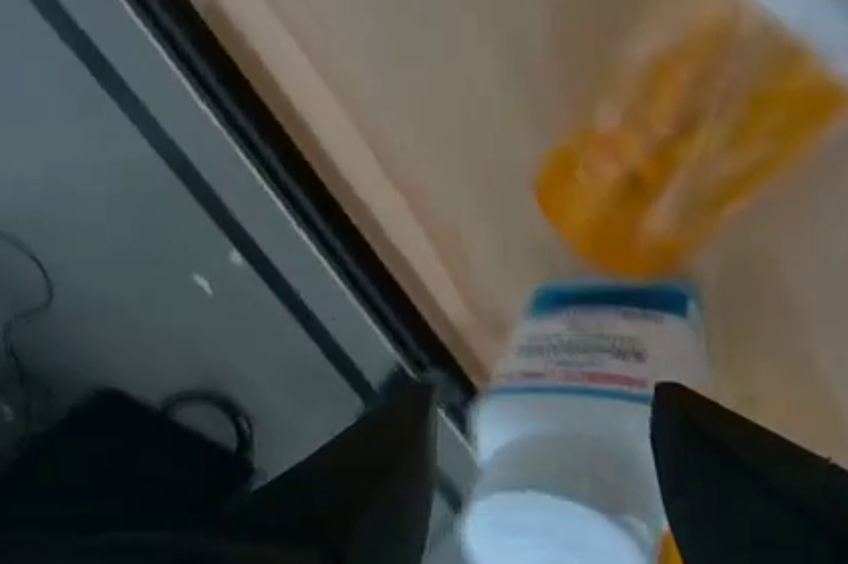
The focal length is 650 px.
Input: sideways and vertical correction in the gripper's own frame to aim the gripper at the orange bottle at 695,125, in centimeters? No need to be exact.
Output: right by 3 centimetres, up by 5 centimetres
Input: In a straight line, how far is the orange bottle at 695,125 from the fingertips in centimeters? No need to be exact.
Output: 6 centimetres
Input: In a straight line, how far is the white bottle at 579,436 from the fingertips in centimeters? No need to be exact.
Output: 3 centimetres
